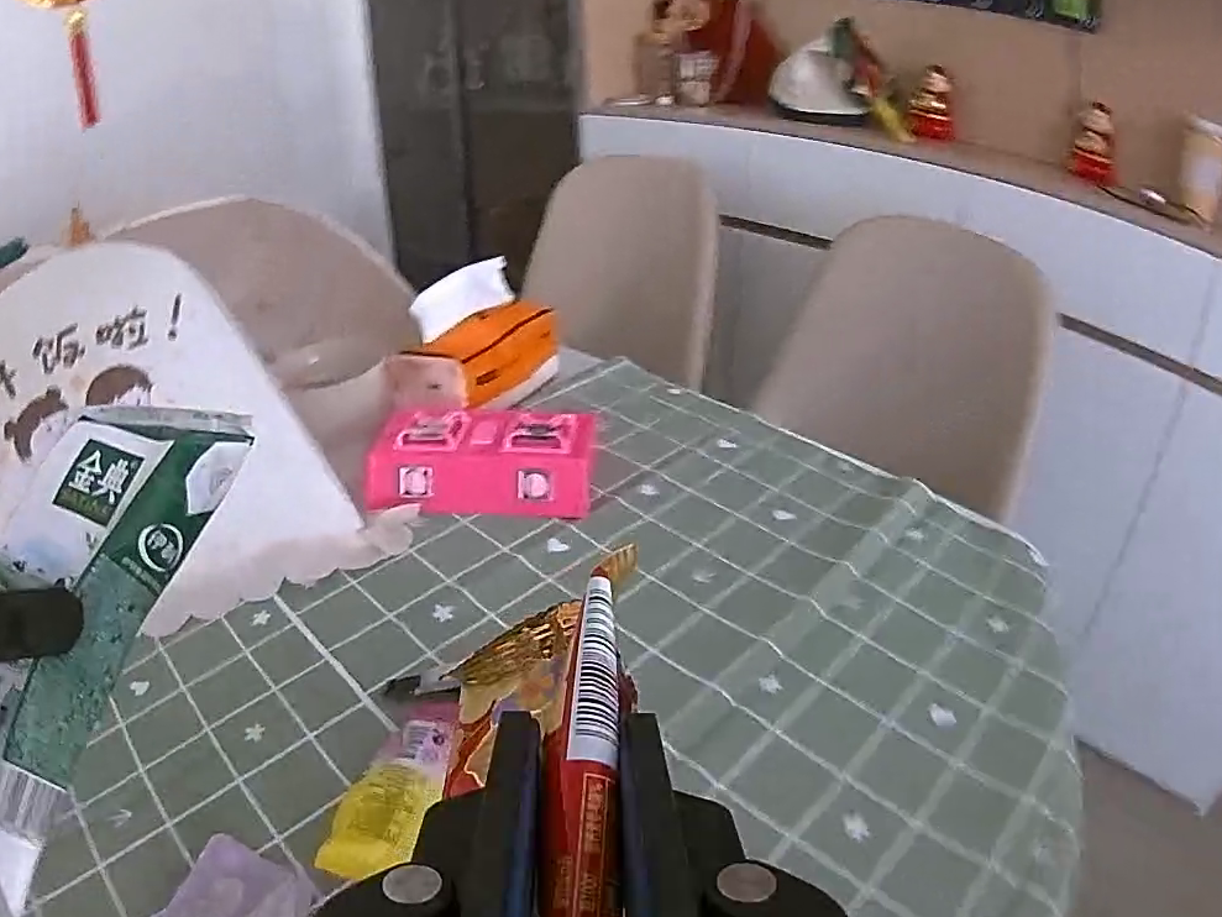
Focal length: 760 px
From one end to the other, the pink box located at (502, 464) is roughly 6.8 inches.
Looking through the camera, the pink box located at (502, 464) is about 22.2 inches away.
